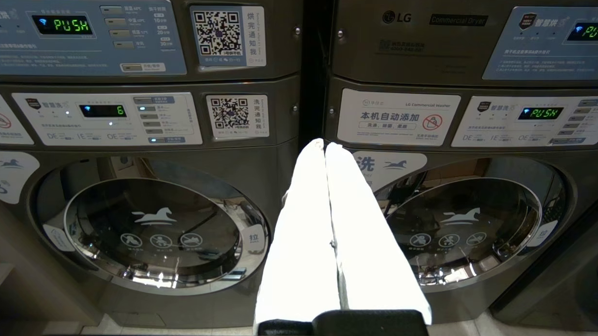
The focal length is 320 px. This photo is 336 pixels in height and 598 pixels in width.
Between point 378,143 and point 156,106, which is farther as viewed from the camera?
point 378,143

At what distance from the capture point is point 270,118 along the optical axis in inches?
21.74

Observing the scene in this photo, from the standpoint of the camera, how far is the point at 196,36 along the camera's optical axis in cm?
44.4

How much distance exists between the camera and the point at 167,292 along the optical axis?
0.896 metres

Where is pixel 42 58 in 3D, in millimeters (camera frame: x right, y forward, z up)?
(-364, 449, 156)

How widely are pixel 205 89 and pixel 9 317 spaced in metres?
1.205

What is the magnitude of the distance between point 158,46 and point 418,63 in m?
0.376

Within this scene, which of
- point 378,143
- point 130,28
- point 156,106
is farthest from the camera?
point 378,143

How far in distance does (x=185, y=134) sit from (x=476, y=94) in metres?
0.486

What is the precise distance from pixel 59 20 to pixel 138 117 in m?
0.160

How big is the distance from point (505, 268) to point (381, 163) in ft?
1.954

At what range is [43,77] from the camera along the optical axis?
0.470m

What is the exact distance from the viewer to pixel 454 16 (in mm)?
430

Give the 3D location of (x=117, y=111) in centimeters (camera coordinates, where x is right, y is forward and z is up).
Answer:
(-29.3, 51.2, 9.2)

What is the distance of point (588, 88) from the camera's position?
51.4 centimetres

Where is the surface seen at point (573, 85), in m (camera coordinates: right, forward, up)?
(0.432, 0.506, 0.130)

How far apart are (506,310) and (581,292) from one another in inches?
9.30

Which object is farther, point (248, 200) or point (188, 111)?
point (248, 200)

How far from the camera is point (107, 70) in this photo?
464 mm

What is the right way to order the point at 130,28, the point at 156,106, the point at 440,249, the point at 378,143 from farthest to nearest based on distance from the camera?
1. the point at 440,249
2. the point at 378,143
3. the point at 156,106
4. the point at 130,28

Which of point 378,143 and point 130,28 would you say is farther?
point 378,143

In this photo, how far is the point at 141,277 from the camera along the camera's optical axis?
85.6 centimetres

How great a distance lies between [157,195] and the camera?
681 mm
